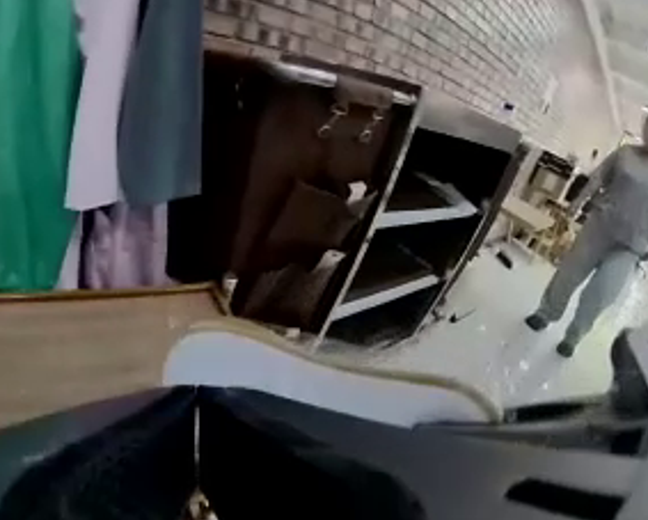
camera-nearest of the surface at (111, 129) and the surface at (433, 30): surface at (111, 129)
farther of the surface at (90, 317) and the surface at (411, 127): surface at (411, 127)
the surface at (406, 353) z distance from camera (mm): 1802
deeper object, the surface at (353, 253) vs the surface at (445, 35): surface at (445, 35)
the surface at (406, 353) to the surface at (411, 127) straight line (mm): 1343
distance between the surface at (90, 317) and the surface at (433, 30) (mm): 1645
